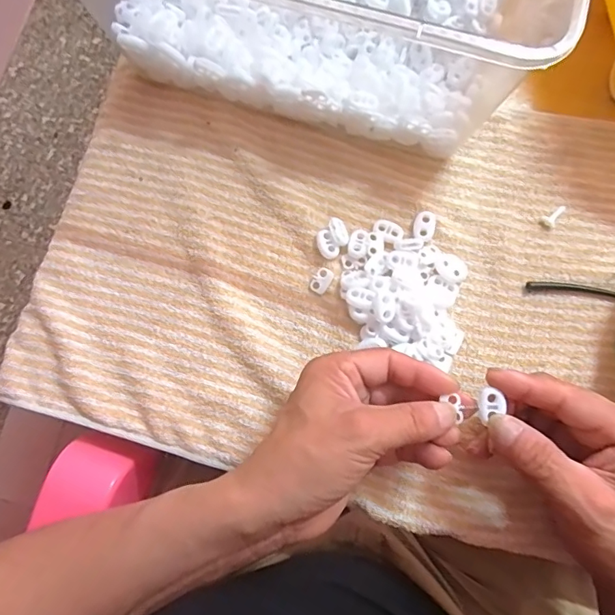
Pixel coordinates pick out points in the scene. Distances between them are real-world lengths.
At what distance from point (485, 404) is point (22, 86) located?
1095 mm

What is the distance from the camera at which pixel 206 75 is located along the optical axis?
34.2 cm

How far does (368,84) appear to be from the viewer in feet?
1.14

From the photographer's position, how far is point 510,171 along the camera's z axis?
0.37 m

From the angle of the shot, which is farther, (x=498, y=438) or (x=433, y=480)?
(x=433, y=480)

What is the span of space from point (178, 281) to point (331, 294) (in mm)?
112

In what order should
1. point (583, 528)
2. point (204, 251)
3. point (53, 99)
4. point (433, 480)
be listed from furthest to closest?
point (53, 99) > point (204, 251) > point (433, 480) > point (583, 528)

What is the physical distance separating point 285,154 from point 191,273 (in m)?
0.12

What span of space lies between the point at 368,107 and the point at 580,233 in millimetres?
182

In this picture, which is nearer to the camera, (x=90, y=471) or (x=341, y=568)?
(x=90, y=471)

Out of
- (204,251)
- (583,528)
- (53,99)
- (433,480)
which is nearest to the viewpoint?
(583,528)

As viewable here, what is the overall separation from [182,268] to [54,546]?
19.0 centimetres

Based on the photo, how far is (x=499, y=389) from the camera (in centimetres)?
28.2

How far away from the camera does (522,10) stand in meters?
0.35

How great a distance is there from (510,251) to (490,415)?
0.452 feet

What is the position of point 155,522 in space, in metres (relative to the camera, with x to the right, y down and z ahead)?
(-0.081, 0.114, 0.258)

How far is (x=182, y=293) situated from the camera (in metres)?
0.35

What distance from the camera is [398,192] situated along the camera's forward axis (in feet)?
1.21

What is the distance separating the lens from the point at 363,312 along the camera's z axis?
1.095 ft

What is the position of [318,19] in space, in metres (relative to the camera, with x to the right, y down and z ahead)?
(0.008, -0.225, 0.380)

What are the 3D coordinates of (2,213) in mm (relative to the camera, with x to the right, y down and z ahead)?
(-570, -176, 906)

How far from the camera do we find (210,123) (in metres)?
0.38

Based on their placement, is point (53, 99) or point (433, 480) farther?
point (53, 99)
